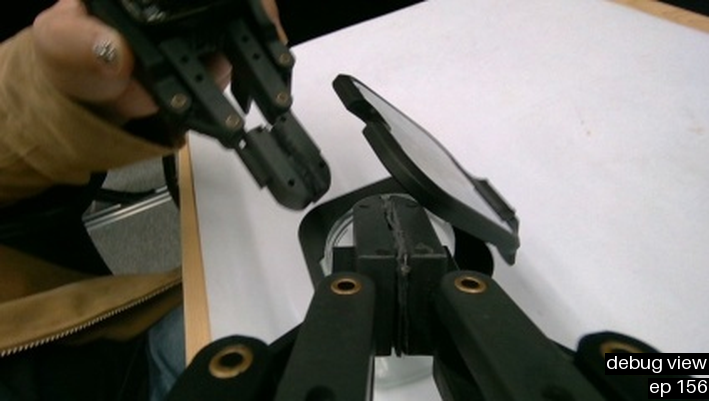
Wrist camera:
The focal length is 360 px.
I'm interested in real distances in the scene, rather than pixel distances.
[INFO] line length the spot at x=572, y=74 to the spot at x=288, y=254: 31 cm
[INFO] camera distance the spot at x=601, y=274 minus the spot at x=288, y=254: -5 cm
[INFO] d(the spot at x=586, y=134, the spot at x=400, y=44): 24 cm
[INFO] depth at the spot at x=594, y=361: 5 cm
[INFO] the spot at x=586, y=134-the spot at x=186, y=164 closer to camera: The spot at x=586, y=134
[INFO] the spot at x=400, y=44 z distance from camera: 44 cm
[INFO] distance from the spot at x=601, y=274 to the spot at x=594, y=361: 20 cm
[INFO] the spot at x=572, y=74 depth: 34 cm
